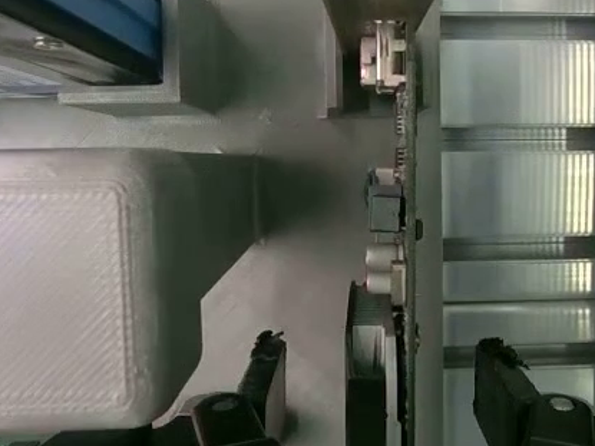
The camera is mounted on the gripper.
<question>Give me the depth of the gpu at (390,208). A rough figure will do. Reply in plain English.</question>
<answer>Seen from the camera, the gpu at (390,208) lies at a depth of 0.13 m.</answer>
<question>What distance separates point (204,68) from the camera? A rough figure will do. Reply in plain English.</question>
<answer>The camera sees point (204,68) at a depth of 0.18 m.</answer>
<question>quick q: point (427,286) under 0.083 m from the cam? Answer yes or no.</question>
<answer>no</answer>
